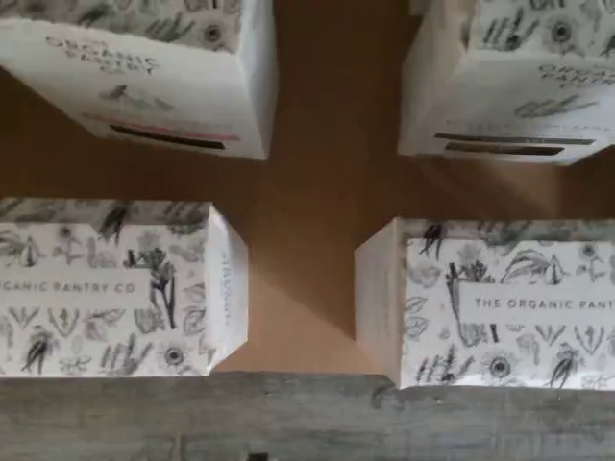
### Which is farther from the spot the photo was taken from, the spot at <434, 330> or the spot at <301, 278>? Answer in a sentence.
The spot at <301, 278> sits farther back.

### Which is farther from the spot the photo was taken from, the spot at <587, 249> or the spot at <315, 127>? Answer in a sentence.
The spot at <315, 127> sits farther back.

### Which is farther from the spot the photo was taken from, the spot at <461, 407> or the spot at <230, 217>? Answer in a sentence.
The spot at <461, 407> sits farther back.

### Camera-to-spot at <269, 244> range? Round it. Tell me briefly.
Looks like 40 centimetres.

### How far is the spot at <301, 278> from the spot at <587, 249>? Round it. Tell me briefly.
About 22 centimetres, straight-line.

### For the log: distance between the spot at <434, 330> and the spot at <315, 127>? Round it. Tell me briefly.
About 23 centimetres.

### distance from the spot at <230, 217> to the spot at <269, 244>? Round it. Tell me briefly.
Somewhere around 3 centimetres.

